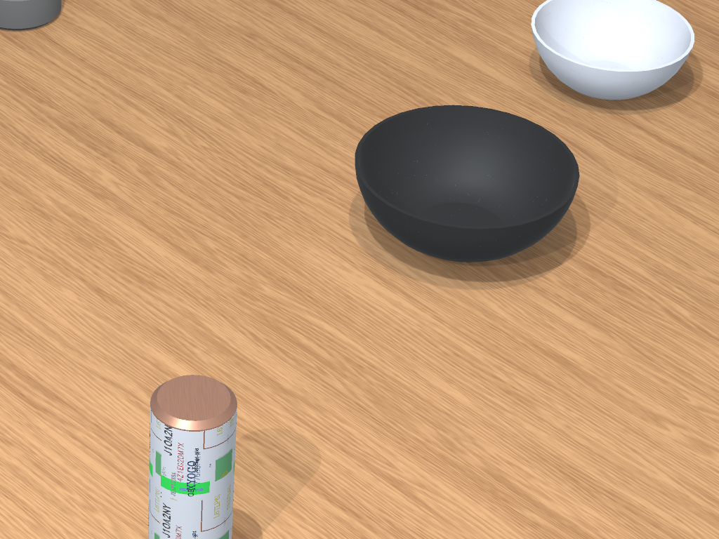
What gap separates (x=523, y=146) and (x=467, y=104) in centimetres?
13.9

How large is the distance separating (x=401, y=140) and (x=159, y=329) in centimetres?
27.3

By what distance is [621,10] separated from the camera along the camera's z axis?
2113 millimetres

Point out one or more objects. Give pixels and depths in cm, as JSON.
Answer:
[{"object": "bowl", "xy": [465, 181], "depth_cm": 192.3}]

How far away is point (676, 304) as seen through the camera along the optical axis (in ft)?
5.99

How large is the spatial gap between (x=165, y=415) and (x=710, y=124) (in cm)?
73.0

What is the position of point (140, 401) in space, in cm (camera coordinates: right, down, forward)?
(-15.2, 9.1, 169.3)

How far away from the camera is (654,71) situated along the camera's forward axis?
2.01m

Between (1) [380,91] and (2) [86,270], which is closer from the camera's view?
(2) [86,270]

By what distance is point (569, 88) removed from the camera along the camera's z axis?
207.1 centimetres

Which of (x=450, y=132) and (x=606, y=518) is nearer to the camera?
(x=606, y=518)

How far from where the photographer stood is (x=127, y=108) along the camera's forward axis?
6.568 feet

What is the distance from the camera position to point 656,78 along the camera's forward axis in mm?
2016

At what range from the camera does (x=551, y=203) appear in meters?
1.88

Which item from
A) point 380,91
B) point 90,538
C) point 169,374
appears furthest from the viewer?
point 380,91

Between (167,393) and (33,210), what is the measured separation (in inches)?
16.76

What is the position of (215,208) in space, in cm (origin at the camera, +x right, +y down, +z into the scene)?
(-11.1, -4.8, 189.2)

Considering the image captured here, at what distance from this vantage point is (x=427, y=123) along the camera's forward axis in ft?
6.29
